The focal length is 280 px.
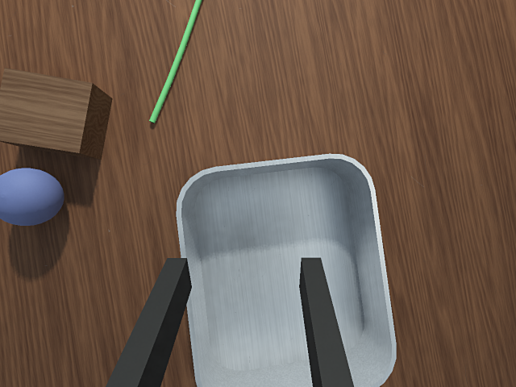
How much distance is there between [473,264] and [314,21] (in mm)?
246

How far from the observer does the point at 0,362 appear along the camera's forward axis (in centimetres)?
21.5

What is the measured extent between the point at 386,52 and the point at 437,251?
174mm

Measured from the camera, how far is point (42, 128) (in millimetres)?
195

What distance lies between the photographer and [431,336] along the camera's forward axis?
0.225 meters

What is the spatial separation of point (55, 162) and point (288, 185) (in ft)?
0.593

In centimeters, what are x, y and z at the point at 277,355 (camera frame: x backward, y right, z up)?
(-21.8, 1.6, -12.8)

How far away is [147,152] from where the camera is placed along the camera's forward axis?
0.224m

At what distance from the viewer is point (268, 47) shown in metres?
0.231

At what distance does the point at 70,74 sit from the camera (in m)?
0.225

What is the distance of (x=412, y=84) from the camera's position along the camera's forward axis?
23.3cm

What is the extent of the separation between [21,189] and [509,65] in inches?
15.48

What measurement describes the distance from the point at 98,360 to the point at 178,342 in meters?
0.059

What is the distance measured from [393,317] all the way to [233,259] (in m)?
0.141

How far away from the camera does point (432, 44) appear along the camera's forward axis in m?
0.235

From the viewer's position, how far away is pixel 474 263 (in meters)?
0.229

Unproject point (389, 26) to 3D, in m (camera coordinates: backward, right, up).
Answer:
(-0.235, 0.114, 0.144)

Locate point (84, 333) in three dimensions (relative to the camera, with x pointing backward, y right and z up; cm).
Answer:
(-21.8, -13.1, -10.6)
